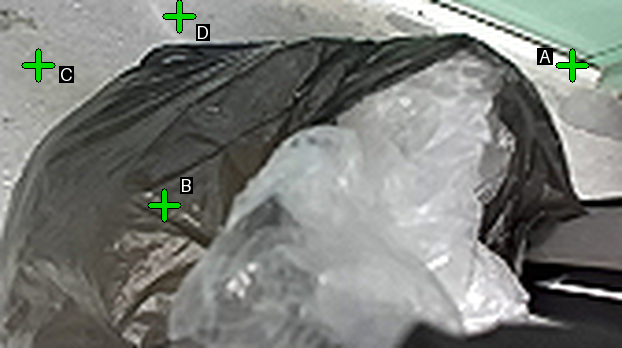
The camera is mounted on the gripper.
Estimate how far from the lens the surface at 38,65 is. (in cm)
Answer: 64.0
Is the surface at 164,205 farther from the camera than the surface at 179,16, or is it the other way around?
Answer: surface at 179,16
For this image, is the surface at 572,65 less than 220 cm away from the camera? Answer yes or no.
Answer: yes
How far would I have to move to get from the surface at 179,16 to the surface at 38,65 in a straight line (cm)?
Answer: 28.6
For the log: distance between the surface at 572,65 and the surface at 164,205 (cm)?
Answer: 118.8
